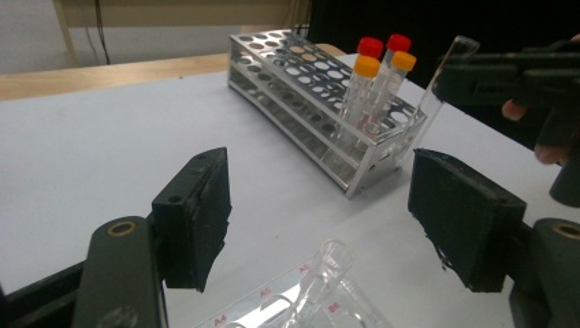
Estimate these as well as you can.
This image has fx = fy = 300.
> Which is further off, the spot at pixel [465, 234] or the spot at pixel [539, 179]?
The spot at pixel [539, 179] is the more distant one.
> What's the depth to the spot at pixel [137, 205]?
About 250 mm.
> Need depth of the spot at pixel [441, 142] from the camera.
Approximately 422 mm.
